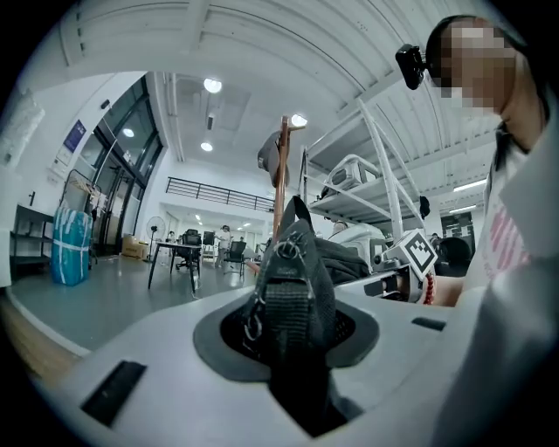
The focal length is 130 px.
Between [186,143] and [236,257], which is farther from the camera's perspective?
[186,143]

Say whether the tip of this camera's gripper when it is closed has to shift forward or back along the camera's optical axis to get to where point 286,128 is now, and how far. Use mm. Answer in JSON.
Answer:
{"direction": "forward", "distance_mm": 386}

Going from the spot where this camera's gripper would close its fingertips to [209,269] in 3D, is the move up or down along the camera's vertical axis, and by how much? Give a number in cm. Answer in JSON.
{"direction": "down", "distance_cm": 137.7}

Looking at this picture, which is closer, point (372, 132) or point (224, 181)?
point (372, 132)

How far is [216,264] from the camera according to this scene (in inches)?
155.16

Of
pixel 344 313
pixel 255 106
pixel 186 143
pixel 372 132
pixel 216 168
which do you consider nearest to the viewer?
pixel 344 313

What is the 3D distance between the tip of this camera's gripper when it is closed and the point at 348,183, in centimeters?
67.8

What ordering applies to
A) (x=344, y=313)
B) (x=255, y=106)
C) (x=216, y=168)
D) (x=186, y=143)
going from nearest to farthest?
(x=344, y=313), (x=255, y=106), (x=186, y=143), (x=216, y=168)

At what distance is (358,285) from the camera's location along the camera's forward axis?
0.16m

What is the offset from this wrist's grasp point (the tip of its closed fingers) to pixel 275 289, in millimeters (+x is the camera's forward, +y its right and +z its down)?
(-40, -11, -14)

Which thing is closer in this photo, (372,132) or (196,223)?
(372,132)

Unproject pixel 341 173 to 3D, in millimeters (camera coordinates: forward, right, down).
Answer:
(667, 333, -264)

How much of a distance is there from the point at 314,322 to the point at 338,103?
2065mm

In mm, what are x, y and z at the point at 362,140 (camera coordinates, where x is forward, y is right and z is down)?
(750, 560, -559)

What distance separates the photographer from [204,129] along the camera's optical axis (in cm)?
382.4

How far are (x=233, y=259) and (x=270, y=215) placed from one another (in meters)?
3.34

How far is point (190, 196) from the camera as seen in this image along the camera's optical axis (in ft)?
16.24

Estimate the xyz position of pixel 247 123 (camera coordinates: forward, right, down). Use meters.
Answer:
(3.789, -1.145, -3.306)

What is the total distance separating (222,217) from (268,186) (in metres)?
2.87

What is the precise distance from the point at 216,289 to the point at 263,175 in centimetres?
578.3

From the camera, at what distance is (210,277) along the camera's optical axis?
2718 mm

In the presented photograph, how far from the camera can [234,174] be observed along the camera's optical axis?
6111 millimetres

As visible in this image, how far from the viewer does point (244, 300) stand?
7.8 centimetres

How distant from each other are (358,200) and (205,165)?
676.8cm

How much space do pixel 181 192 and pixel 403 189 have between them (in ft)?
21.83

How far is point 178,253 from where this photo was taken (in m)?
2.83

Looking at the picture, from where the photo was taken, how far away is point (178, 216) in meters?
4.80
